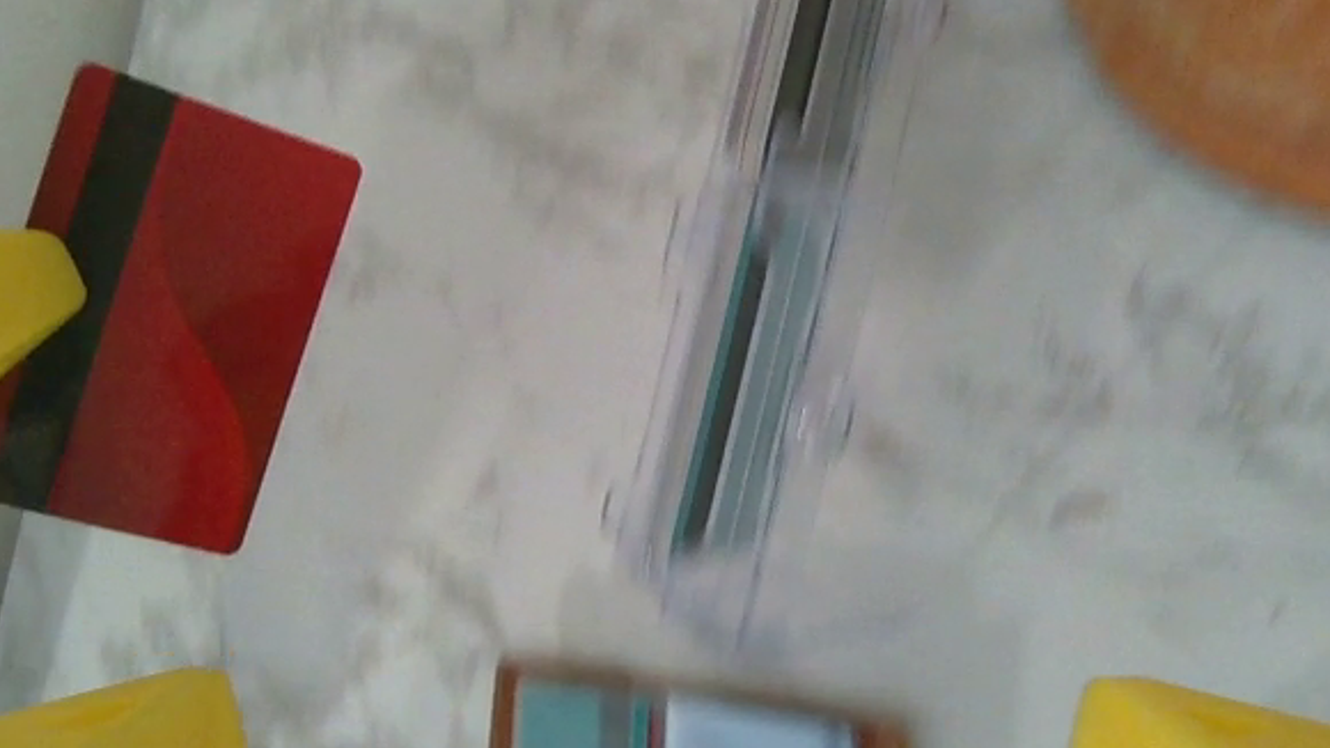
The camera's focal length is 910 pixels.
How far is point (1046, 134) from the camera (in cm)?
26.1
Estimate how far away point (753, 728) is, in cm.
27.0
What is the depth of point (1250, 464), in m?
0.219
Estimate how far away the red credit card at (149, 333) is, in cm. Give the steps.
True size ≈ 8.4 cm
Edges: (89, 522), (222, 110)
Apparent size = √((222 - 89)² + (522 - 110)²) = 433 px
Distance from the camera = focal length · true size / apparent size = 910 · 8.4 / 433 = 17.7 cm
